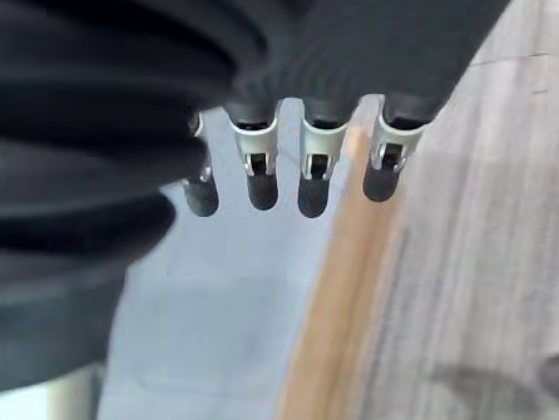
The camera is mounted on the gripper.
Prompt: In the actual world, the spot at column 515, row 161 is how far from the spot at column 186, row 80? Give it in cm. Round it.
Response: Somewhere around 64 cm.

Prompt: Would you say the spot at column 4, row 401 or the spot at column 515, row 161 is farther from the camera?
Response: The spot at column 515, row 161 lies farther out.

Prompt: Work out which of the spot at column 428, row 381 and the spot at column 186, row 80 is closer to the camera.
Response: the spot at column 186, row 80

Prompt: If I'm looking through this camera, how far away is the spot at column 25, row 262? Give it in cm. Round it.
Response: The camera is 6 cm from the spot at column 25, row 262.

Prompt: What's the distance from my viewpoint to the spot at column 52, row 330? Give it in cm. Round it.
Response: Close to 9 cm.

